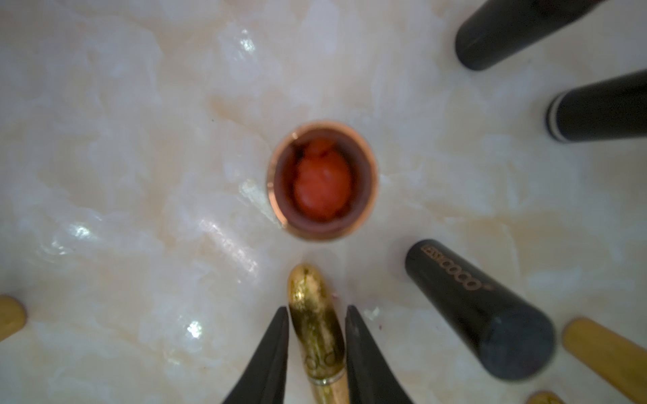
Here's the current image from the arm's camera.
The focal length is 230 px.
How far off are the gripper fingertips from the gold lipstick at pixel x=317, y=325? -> 9 mm.
